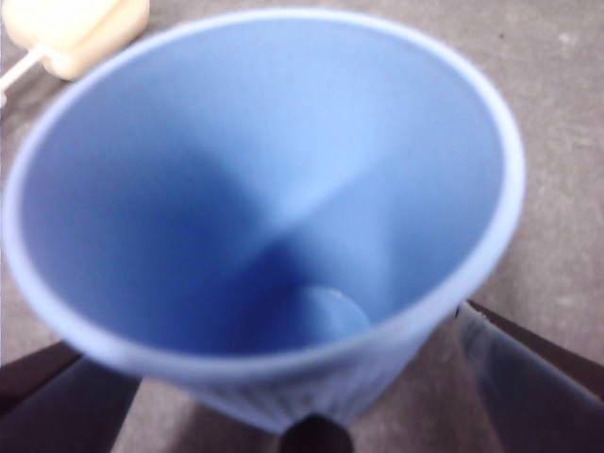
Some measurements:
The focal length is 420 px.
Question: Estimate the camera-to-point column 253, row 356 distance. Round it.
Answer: 15 cm.

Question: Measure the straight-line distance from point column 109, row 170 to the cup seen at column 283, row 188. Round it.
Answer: 5 cm.

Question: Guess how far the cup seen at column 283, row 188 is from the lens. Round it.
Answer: 13 cm.

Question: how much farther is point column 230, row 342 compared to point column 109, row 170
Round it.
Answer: 6 cm.

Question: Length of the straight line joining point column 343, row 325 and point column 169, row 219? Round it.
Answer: 8 cm.

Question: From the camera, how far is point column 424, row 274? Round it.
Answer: 10 cm.

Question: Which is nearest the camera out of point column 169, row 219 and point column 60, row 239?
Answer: Point column 60, row 239.

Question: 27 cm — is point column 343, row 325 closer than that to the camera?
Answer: Yes.

